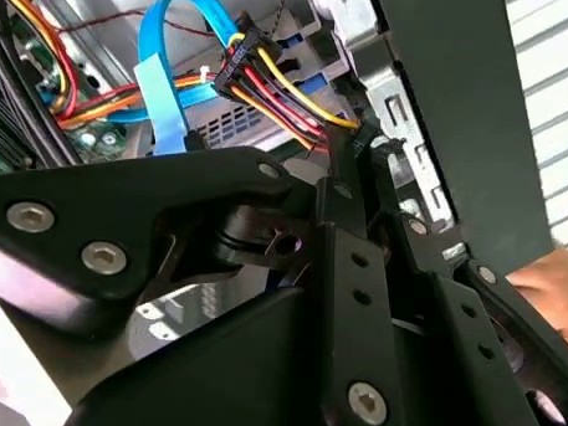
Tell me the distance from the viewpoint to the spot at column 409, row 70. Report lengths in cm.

15.2

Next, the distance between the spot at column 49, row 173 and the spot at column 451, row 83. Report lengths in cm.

12.5

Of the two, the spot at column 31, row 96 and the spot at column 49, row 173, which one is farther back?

spot at column 31, row 96

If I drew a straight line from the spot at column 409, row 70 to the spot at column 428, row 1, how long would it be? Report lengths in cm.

2.1

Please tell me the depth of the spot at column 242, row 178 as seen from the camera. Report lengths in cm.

10.4

